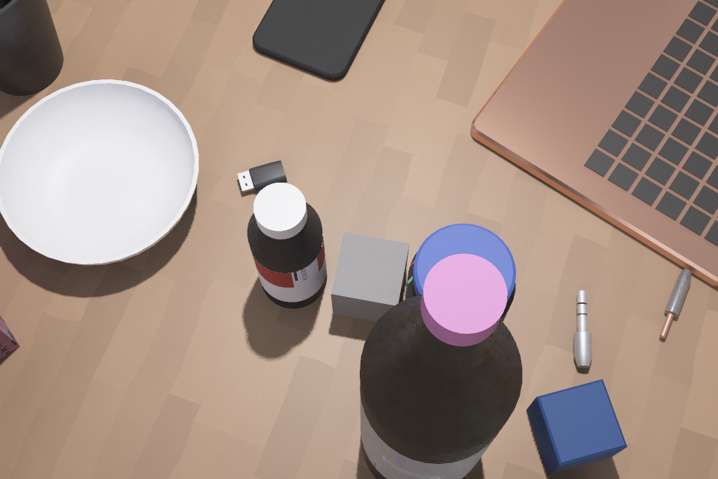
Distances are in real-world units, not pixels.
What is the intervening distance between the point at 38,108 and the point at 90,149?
0.151 feet

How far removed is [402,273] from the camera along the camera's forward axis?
62.2 cm

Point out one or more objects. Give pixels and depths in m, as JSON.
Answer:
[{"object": "plug", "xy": [262, 177], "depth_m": 0.683}]

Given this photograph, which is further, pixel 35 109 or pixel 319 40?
pixel 319 40

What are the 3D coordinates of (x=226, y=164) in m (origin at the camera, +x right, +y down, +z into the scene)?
(-0.095, -0.054, 0.698)

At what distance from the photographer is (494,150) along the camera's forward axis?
2.293 feet

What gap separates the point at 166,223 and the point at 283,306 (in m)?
0.098

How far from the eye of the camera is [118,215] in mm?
680

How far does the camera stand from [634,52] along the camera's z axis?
0.717m

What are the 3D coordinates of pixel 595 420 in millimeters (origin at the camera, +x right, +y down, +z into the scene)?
(143, 110, 587)

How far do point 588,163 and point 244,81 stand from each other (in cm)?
25.8

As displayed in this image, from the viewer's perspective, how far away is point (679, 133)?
2.267 ft

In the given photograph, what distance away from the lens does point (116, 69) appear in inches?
28.62

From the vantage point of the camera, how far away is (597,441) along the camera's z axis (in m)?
0.583

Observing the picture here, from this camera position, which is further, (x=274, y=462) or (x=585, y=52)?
(x=585, y=52)

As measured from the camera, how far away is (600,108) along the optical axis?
0.700 meters

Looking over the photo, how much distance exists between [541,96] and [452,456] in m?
0.336

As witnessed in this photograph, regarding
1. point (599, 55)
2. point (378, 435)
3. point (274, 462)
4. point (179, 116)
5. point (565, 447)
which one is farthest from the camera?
point (599, 55)
